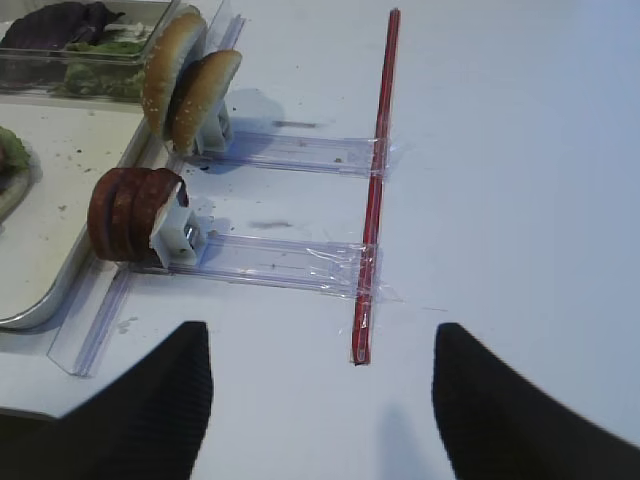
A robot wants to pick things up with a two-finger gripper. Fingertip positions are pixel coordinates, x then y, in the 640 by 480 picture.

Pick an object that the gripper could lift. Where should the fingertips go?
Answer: [[74, 251], [206, 193]]

